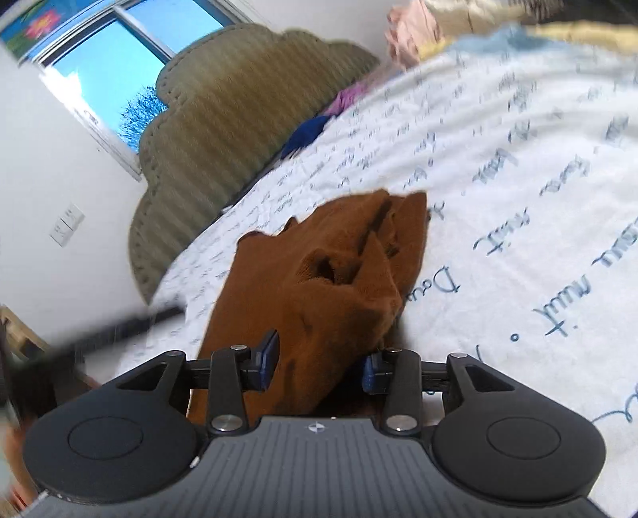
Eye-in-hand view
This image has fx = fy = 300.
Which is closer to where the photo was taken from, the surface at x=294, y=97 or the surface at x=188, y=48?
The surface at x=188, y=48.
Tell me which of the surface at x=345, y=101 and the surface at x=518, y=89 is more distant from the lens.
The surface at x=345, y=101.
Camera distance of the surface at x=525, y=381 in millimetres?
100 millimetres.
Estimate depth: the surface at x=332, y=90. [millimetres]
1587 millimetres.
How far off is the surface at x=167, y=79 from whoever took this picture in millimetres?
1085 millimetres.
dist the surface at x=518, y=89 to the surface at x=345, y=101 in millimetres?
905 millimetres.
